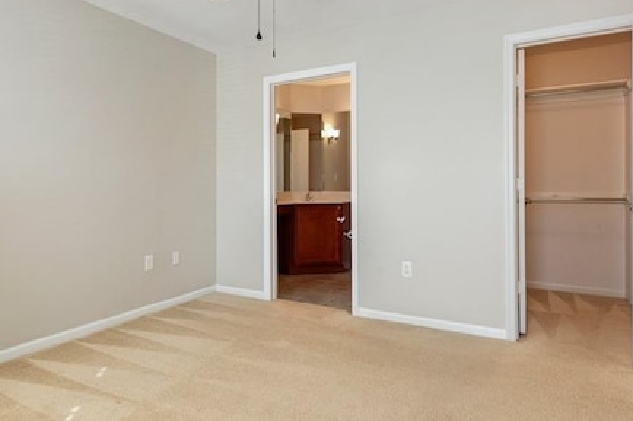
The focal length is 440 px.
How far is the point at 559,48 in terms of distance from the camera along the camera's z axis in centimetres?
452

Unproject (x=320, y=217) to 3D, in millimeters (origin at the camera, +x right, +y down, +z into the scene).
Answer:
(25, 79, 5317)

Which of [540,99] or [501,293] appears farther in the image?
[540,99]

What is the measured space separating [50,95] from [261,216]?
6.86 ft

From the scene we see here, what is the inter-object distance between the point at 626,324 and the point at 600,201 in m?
1.41

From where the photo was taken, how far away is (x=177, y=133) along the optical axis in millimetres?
3838

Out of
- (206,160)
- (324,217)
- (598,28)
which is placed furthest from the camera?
(324,217)

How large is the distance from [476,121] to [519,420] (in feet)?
6.44

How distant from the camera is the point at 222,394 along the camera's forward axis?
7.55ft

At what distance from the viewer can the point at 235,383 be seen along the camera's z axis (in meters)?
2.42

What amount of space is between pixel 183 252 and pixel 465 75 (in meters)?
2.78

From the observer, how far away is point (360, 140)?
3684mm

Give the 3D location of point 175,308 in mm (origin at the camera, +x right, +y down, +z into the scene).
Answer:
(-1236, 849, 3776)

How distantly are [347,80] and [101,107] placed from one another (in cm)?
390

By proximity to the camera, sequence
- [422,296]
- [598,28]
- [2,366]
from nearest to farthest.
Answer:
1. [2,366]
2. [598,28]
3. [422,296]

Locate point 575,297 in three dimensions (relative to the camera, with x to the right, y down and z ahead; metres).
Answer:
(2.42, 0.81, 4.52)

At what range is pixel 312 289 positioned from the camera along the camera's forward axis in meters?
4.63

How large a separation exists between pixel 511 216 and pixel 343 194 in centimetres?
309

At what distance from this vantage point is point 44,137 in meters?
2.71

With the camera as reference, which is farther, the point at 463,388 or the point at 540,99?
the point at 540,99

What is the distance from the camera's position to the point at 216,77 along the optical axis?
429cm

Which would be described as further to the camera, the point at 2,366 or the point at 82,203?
the point at 82,203

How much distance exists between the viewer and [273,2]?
3164 mm
